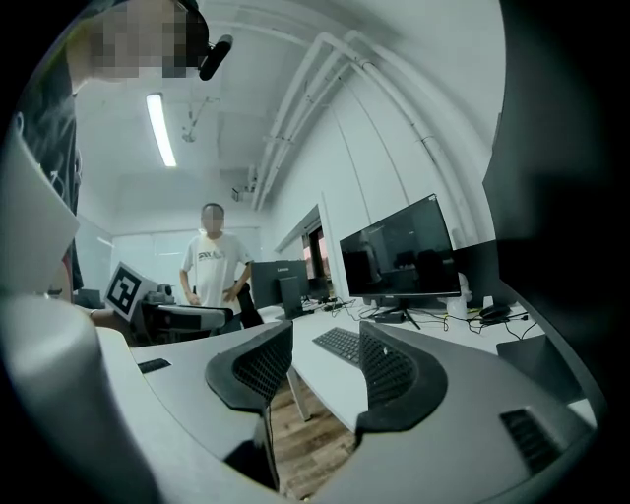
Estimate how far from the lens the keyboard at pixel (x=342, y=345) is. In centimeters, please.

46.9 cm

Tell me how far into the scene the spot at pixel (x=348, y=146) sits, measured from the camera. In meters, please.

1.115 m

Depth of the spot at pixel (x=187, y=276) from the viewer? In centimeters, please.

106.6 cm

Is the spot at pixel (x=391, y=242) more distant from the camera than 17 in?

yep

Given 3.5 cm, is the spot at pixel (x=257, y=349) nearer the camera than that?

nope

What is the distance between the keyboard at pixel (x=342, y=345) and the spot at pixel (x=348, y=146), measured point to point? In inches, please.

55.1 in

